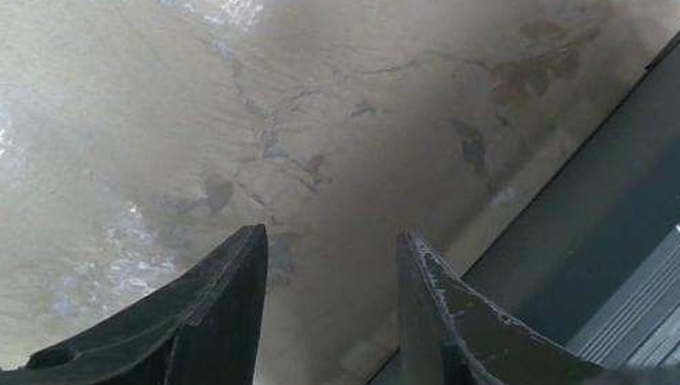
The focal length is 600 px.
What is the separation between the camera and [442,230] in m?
0.350

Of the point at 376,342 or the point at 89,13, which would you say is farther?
the point at 376,342

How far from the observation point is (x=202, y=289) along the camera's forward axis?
4.02 inches

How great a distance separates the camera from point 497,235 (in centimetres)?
36.4

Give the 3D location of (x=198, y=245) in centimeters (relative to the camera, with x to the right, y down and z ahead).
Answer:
(-7.0, 2.6, 30.5)

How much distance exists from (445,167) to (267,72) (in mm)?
115

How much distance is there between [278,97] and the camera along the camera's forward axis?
0.938ft

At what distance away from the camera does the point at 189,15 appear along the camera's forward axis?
25.8 centimetres

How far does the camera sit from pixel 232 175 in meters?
0.295

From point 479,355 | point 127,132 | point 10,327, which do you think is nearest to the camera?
point 479,355

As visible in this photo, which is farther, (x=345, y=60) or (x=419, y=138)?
(x=419, y=138)

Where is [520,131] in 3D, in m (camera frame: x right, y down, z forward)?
(0.103, -0.035, 0.338)

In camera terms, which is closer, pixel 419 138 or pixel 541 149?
pixel 419 138

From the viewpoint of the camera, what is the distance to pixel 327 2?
0.273 meters

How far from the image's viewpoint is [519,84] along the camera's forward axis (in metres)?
0.324

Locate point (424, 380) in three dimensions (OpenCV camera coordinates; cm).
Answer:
(1.3, 2.7, 9.0)

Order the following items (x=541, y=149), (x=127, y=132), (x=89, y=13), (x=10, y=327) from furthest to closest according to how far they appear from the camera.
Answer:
(x=541, y=149) → (x=10, y=327) → (x=127, y=132) → (x=89, y=13)

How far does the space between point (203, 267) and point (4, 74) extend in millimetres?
184

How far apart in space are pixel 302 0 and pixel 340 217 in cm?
11.6

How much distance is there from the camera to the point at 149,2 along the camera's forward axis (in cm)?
25.0

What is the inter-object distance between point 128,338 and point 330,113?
224mm

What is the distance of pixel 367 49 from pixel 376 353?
18.8cm

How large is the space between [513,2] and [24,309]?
28.4 centimetres
